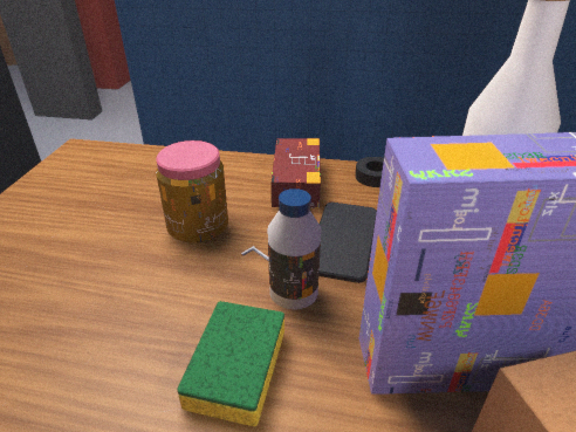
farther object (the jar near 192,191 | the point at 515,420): jar near 192,191
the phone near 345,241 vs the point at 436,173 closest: point at 436,173
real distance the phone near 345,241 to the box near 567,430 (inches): 12.4
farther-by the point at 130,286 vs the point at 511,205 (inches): 8.6
